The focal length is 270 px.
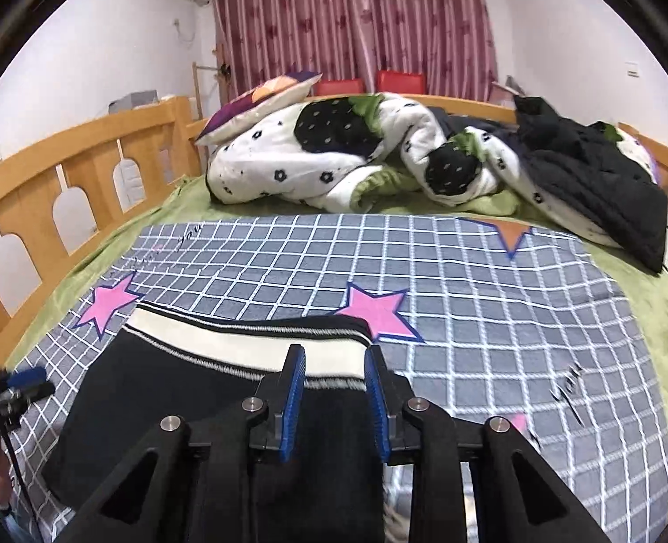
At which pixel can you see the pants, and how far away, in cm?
(152, 394), 19.4 cm

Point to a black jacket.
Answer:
(593, 182)

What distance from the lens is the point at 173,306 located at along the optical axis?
35.6cm

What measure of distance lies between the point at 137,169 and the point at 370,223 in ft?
2.685

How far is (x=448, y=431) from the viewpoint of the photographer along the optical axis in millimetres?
61

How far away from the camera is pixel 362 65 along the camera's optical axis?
1.656 metres

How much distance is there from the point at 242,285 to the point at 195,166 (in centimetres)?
88.9

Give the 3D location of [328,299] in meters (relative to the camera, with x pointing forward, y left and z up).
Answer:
(0.344, 0.007, -0.036)

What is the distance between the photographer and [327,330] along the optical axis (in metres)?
0.216

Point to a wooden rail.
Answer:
(64, 173)

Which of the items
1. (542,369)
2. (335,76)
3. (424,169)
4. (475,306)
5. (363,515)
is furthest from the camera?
(335,76)

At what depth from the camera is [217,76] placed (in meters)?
1.813

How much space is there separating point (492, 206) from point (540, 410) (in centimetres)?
48.3

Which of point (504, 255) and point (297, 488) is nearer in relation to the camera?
point (297, 488)

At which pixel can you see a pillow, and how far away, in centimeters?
[258, 102], 56.0 centimeters

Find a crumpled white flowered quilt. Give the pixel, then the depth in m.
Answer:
(329, 160), 0.504 m

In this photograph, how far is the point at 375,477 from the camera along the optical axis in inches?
5.14

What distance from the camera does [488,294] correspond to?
31.9 cm

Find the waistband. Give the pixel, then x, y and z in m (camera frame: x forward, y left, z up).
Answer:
(240, 341), at (0.224, 0.082, -0.061)

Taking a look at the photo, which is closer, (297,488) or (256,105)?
(297,488)

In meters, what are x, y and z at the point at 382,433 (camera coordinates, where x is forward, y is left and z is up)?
(0.068, -0.014, -0.047)

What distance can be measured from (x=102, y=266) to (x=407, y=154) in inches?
29.33

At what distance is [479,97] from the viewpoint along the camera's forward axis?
1.711 m
